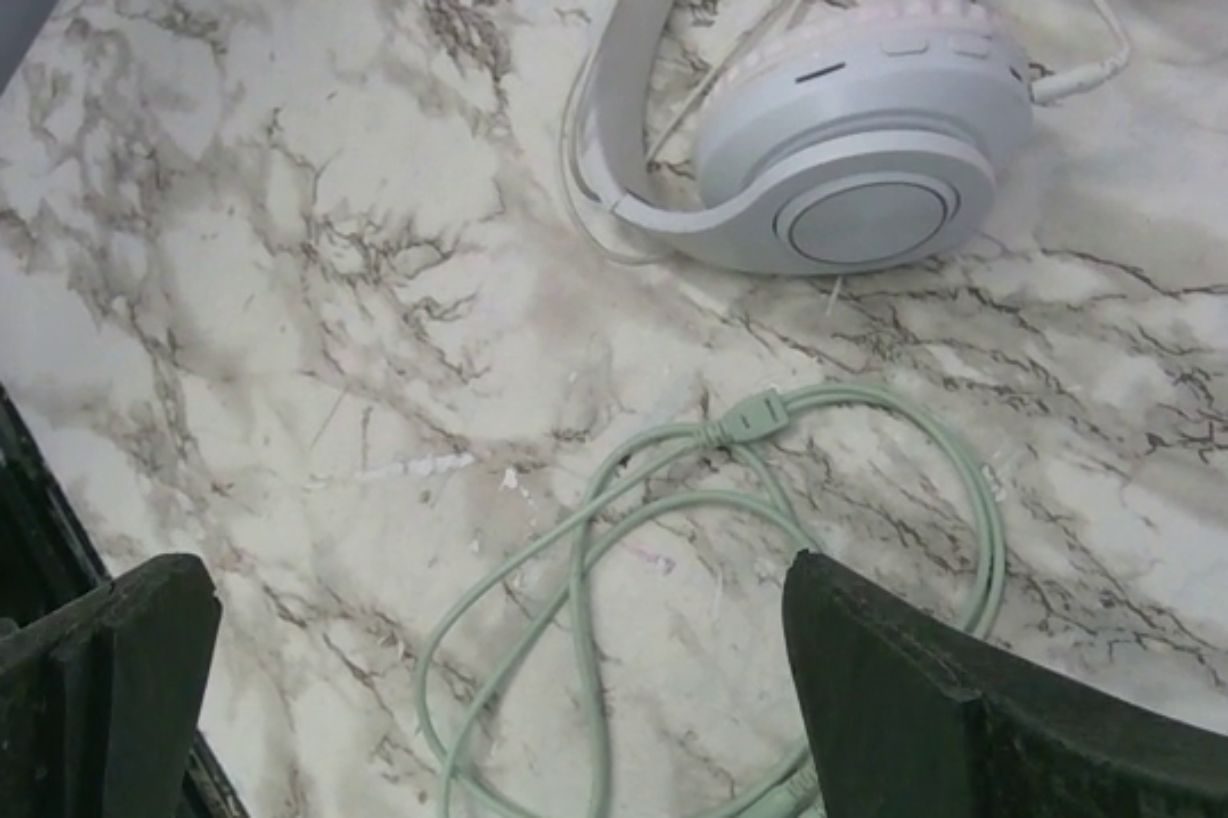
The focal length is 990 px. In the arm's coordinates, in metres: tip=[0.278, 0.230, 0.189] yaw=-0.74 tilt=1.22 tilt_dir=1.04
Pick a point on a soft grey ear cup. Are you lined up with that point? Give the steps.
Soft grey ear cup: pixel (862, 124)
Going straight down, the gripper lands at: (811, 658)
Error right in the picture ≈ 0.045 m
Error up in the picture ≈ 0.125 m
Picture right, in the arm's axes = (cos(yaw), sin(yaw)) = (cos(-0.74), sin(-0.74)) = (0.738, -0.674)
Picture up, in the arm's axes = (-sin(yaw), cos(yaw)) = (0.674, 0.738)
Move = error right * picture right + error up * picture up = 0.045 * (0.738, -0.674) + 0.125 * (0.674, 0.738) = (0.117, 0.062) m
New position = tip + move = (0.278, 0.230) + (0.117, 0.062) = (0.395, 0.292) m
Distance to move = sqrt(0.117^2 + 0.062^2) = 0.132 m
Lined up (within 0.02 m)? 0.132 >= 0.02, so no
